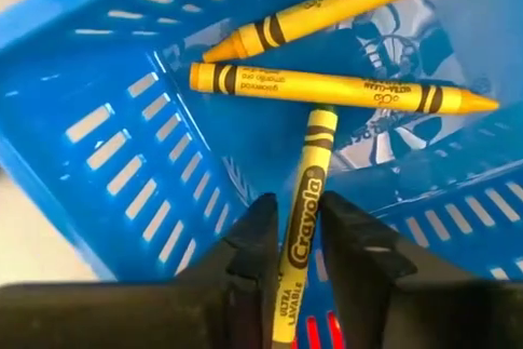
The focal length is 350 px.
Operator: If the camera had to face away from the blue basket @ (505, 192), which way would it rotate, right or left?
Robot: left
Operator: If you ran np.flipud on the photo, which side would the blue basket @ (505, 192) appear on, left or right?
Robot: right
